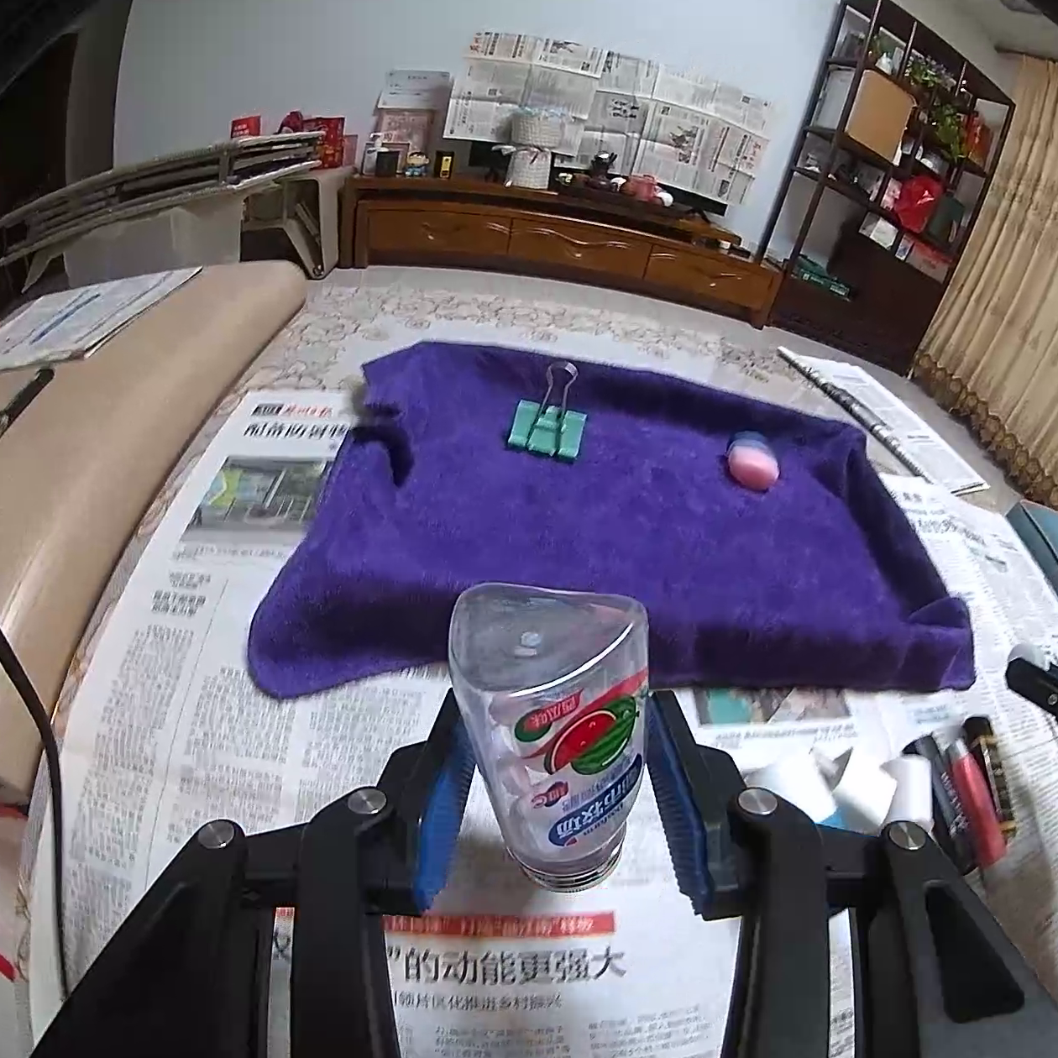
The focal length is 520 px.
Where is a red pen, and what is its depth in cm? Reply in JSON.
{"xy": [976, 802], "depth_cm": 18.2}
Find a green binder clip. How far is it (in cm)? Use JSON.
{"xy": [547, 430], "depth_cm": 29.6}
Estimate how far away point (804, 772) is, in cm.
16.2
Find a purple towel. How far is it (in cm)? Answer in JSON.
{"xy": [809, 582], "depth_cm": 27.1}
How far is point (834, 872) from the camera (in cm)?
6.1
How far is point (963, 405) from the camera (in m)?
1.99
